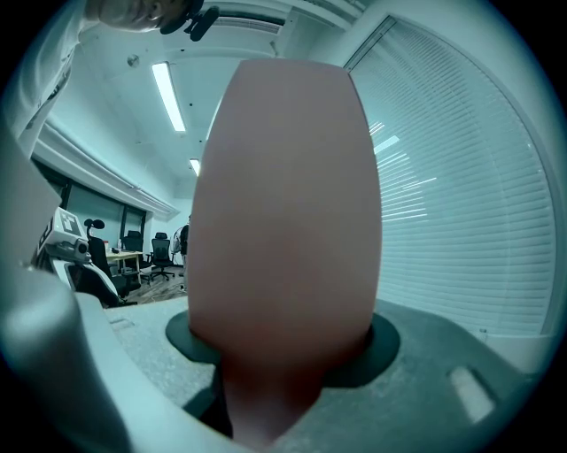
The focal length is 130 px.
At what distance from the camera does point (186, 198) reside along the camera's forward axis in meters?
4.864

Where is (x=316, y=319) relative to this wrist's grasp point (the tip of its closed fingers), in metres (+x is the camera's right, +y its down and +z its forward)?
(0.022, -0.012, -0.058)

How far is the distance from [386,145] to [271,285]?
775 millimetres

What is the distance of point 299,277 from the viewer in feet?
0.163

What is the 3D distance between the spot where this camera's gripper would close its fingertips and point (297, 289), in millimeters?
65

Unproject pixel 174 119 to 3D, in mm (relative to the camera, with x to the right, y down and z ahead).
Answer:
(-2196, -2156, 1884)

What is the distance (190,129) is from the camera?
261.3 cm

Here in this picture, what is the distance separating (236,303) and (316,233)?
44mm

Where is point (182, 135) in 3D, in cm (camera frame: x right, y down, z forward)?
(-270.5, -241.0, 278.4)

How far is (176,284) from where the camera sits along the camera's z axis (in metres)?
3.075

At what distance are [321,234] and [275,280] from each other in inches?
0.98

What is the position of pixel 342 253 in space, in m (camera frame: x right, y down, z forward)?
(0.024, 0.012, 0.050)

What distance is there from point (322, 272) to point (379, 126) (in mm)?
844

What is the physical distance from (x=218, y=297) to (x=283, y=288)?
0.028 metres

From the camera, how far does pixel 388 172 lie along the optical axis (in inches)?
19.49

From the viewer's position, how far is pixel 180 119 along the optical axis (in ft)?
6.318

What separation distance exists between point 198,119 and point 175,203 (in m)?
4.001

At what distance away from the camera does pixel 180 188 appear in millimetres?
4927

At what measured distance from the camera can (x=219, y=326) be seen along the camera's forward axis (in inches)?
1.93

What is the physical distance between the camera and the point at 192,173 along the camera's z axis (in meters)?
4.555
